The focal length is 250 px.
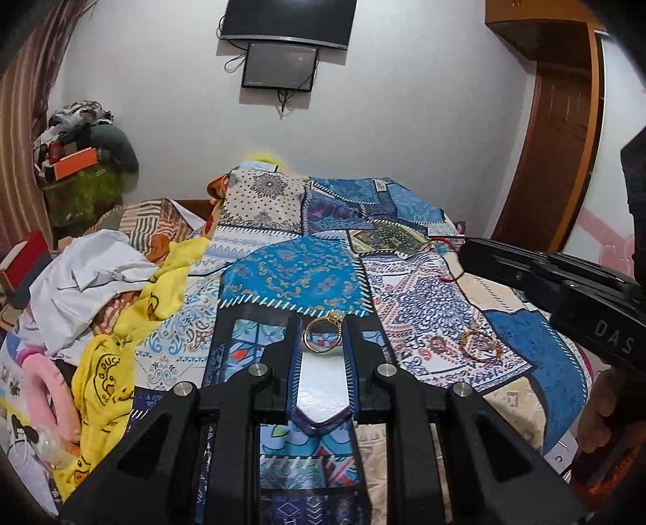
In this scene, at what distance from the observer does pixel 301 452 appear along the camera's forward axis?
0.551 feet

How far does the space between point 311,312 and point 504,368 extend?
263 mm

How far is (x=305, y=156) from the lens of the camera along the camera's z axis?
1446 mm

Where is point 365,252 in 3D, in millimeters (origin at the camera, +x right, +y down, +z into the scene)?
(83, -16, 491)

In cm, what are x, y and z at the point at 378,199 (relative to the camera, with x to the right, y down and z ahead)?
(19.9, -22.4, 87.5)

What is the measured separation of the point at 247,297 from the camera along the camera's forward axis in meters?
0.313

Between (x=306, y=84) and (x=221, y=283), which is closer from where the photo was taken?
(x=221, y=283)

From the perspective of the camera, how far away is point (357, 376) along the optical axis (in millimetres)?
81

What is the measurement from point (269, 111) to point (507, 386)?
5.075 ft

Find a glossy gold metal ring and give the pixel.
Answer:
(322, 336)

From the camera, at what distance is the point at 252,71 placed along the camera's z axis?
102.0 centimetres

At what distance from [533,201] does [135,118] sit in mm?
2965

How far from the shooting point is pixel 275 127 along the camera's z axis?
1.304m

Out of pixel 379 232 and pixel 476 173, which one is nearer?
pixel 379 232

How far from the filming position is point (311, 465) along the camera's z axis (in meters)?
0.157

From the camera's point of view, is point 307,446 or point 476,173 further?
point 476,173

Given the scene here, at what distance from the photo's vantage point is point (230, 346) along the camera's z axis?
9.99 inches

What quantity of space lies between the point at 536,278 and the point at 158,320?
47.9 centimetres
